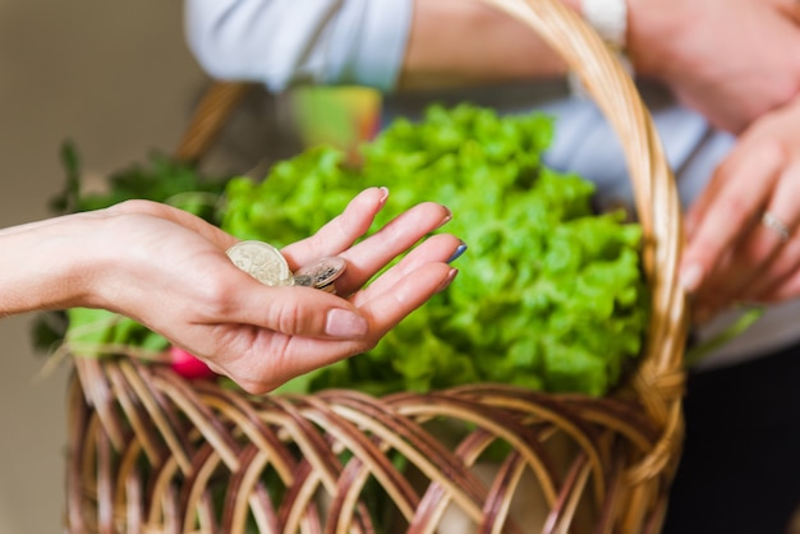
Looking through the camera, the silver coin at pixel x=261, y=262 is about 42.6 cm away.
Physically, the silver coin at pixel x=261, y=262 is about 2.3 cm in length.
